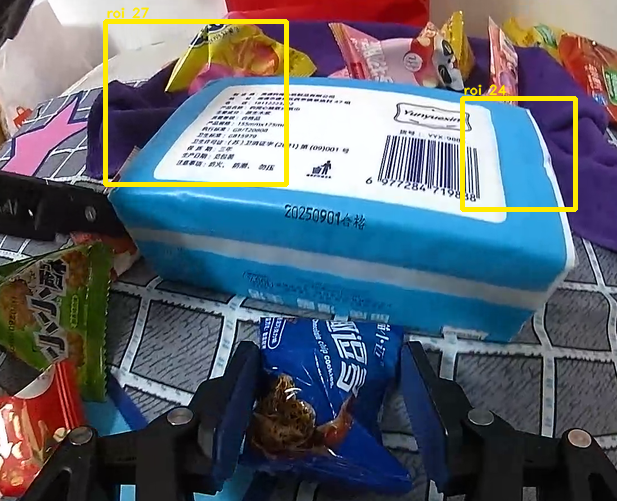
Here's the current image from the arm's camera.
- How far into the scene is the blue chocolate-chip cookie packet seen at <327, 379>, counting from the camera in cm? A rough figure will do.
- I'd say 10 cm.
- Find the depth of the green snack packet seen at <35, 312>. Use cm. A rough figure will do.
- Roughly 10 cm from the viewpoint.
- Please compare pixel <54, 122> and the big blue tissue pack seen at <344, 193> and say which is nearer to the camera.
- Closer: the big blue tissue pack seen at <344, 193>
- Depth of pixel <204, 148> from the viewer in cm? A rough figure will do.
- Somewhere near 11 cm.
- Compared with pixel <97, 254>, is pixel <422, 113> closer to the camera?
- yes
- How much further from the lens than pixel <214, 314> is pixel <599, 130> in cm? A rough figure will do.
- Something like 2 cm.
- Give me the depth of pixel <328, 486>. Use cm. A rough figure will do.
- It's 9 cm away.
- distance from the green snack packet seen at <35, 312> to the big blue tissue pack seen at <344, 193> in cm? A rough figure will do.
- Roughly 13 cm.
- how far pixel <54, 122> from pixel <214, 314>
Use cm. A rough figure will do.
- About 36 cm apart.
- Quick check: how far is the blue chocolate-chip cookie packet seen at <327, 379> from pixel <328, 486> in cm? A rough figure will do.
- That's roughly 4 cm.
